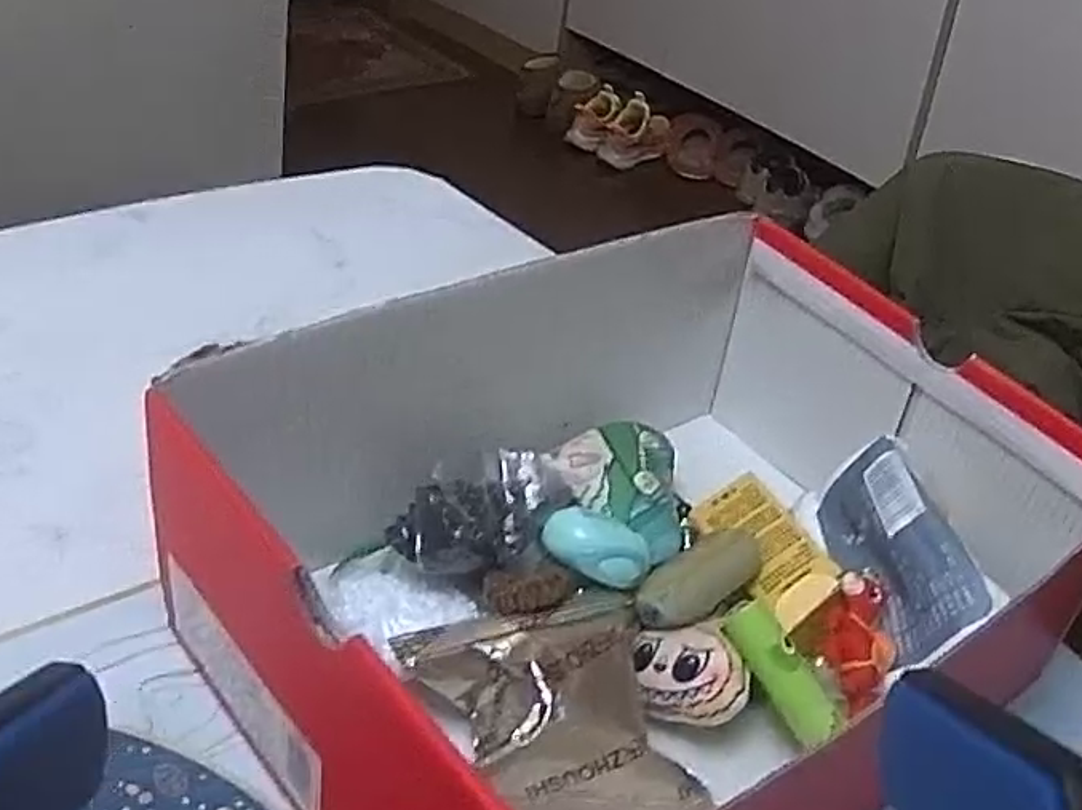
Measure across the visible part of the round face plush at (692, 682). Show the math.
True size ≈ 3.4 cm
Opposite edges: (686, 628), (698, 725)
Apparent size = sqrt((698 - 686)^2 + (725 - 628)^2) = 98 px
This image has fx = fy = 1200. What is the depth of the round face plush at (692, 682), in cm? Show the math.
Distance from the camera = focal length * true size / apparent size = 1200 * 3.4 / 98 = 41.6 cm
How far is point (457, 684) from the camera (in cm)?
37.9
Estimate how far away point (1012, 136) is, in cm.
194.3
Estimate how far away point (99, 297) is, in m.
0.59
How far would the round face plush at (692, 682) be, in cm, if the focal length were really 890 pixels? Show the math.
Distance from the camera = focal length * true size / apparent size = 890 * 3.4 / 98 = 30.9 cm
